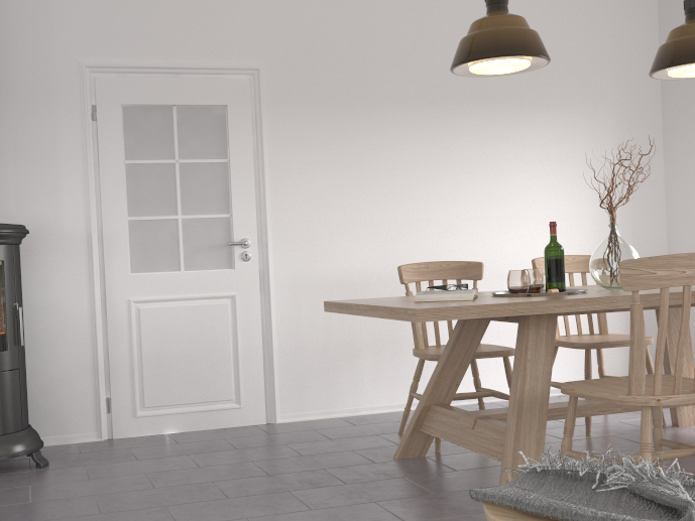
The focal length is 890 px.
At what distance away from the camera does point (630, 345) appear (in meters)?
2.88

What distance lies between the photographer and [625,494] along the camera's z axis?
1.65m

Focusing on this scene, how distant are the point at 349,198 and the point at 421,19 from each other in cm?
119

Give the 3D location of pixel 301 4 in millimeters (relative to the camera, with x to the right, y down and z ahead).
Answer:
(-274, -1501, 5267)

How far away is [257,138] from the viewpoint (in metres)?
5.17

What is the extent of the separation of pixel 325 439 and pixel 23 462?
1527 millimetres

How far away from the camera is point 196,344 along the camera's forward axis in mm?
5018

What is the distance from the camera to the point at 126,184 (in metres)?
4.92

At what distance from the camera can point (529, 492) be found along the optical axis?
5.43 feet

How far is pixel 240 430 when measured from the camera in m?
4.98

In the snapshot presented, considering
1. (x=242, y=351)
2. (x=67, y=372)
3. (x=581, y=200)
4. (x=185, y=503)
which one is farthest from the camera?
(x=581, y=200)

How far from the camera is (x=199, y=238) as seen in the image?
5057 millimetres

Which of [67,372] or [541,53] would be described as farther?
[67,372]

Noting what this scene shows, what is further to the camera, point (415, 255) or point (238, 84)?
point (415, 255)

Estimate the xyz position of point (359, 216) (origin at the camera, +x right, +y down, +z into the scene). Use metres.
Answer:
(0.07, -0.26, 5.38)

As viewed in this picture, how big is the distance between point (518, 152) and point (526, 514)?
4.38 metres

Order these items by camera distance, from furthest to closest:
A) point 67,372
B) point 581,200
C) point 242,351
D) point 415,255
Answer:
point 581,200, point 415,255, point 242,351, point 67,372

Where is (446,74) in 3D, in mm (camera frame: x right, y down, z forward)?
(603, -1147, 5586)

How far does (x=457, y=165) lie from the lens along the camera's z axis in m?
5.61

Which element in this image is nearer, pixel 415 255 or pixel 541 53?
pixel 541 53

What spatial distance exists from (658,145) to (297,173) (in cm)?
252

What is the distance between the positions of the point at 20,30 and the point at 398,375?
2921mm

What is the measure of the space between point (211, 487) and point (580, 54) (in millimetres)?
3787
